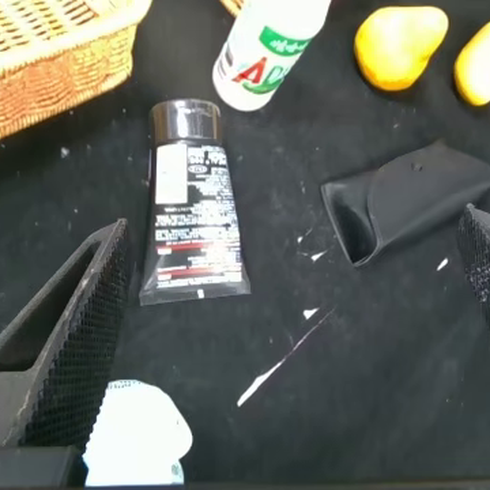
<question>Grasp planning: width of the black pouch at [394, 202]?</question>
<answer>6.4 cm.</answer>
<question>What's the z-distance of the black pouch at [394, 202] from the camera?</question>
<answer>35.3 cm.</answer>
